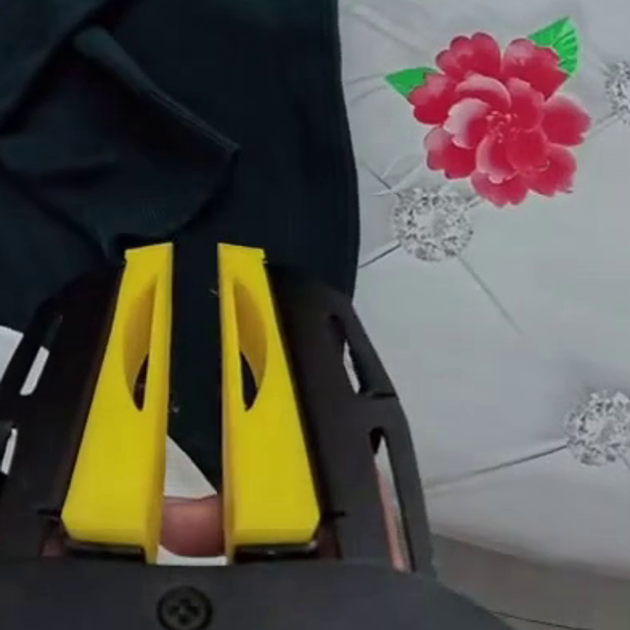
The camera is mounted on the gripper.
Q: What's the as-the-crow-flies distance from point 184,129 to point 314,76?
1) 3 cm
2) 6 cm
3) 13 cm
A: 2
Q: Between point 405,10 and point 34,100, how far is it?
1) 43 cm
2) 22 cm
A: 2
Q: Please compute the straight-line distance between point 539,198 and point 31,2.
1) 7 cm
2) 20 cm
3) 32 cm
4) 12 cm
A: 3
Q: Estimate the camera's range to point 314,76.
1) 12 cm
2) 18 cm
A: 2
